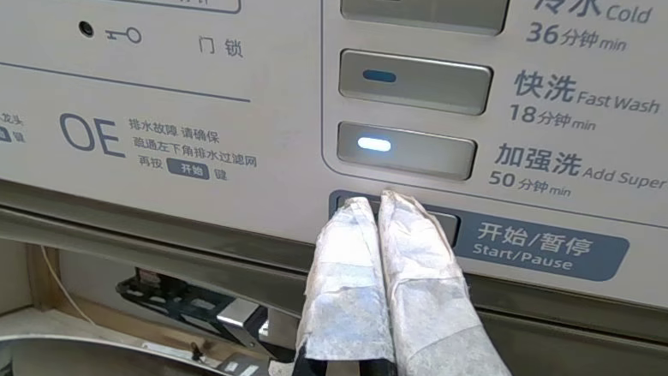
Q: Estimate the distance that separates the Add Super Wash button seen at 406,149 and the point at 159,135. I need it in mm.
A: 59
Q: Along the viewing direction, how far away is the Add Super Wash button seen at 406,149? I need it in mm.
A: 129
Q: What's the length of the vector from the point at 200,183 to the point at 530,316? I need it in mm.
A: 89
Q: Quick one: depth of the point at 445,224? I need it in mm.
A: 136
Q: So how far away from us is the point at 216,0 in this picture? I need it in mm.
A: 118
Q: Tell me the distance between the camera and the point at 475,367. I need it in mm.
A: 81
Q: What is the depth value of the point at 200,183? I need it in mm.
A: 140
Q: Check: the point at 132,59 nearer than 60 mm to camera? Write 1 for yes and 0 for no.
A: 0
